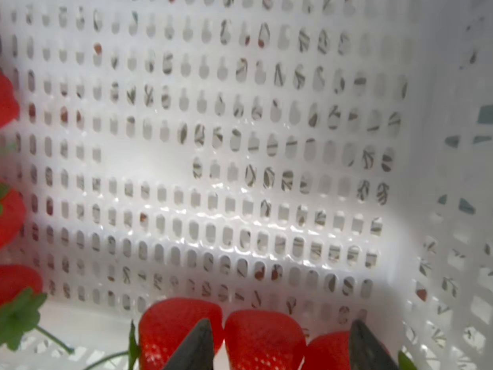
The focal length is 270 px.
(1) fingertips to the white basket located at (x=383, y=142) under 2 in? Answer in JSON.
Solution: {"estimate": false}
